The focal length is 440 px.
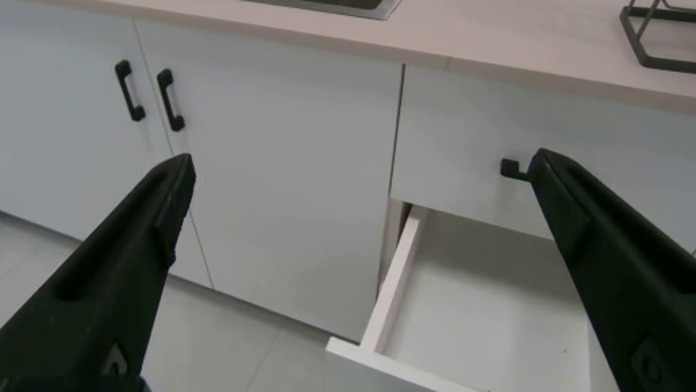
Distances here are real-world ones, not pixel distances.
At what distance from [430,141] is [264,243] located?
0.397 m

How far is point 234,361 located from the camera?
97.7 cm

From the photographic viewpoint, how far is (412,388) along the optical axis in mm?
466

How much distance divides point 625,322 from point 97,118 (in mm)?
845

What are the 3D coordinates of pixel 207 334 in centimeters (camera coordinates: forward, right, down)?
(101.4, -32.7, 32.2)

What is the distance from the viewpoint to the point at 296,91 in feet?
1.909

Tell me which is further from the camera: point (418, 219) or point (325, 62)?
point (418, 219)

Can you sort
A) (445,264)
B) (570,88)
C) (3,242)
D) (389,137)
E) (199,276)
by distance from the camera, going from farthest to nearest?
(3,242) → (199,276) → (445,264) → (389,137) → (570,88)

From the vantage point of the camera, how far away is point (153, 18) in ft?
1.857

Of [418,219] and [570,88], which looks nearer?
[570,88]

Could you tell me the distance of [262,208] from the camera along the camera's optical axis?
0.756 metres

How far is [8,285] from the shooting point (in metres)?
1.084

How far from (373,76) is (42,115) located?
0.666 m

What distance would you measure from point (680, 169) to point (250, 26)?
20.11 inches

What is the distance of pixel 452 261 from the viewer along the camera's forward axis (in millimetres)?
783

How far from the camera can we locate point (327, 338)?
101.1cm

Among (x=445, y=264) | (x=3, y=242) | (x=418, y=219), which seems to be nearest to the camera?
(x=418, y=219)

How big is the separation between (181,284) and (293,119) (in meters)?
0.674

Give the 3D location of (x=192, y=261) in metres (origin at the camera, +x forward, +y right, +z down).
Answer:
(0.944, -0.336, 0.142)

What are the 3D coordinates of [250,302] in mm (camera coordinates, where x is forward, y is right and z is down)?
(966, -214, 234)

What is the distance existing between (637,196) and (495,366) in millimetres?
309

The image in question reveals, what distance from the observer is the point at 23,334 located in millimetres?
70

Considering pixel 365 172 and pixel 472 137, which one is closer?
pixel 472 137
